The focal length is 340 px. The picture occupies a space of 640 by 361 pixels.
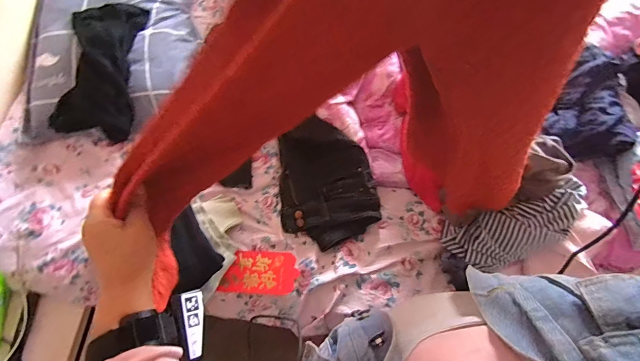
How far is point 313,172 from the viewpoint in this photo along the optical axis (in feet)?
2.401

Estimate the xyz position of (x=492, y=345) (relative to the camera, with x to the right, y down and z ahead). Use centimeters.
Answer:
(11.8, 11.4, 23.3)

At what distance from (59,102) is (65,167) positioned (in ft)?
0.468

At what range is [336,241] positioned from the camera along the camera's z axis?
0.738m

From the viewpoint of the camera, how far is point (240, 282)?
69.7 cm

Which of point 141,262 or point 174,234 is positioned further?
point 174,234

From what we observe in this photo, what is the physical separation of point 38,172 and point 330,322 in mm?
715

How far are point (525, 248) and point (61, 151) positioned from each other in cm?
101.1

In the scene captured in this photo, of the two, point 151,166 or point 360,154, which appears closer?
point 151,166

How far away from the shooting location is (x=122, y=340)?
293mm

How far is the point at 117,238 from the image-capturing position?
33.2 centimetres

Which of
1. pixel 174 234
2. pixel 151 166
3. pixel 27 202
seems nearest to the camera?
pixel 151 166

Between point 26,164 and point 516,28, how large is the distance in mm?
924

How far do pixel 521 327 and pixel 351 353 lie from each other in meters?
0.125

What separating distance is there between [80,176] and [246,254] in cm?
40.7

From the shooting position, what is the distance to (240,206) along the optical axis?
75.7cm

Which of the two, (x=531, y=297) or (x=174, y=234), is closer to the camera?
(x=531, y=297)

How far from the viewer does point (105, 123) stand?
762 millimetres

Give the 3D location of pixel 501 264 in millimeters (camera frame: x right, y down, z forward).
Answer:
(361, 166, 672)

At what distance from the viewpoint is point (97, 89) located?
739 mm

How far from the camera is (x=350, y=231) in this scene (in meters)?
0.738

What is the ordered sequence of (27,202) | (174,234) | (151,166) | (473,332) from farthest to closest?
(27,202)
(174,234)
(151,166)
(473,332)

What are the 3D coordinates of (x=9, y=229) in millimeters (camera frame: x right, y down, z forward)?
(-631, 98, 686)
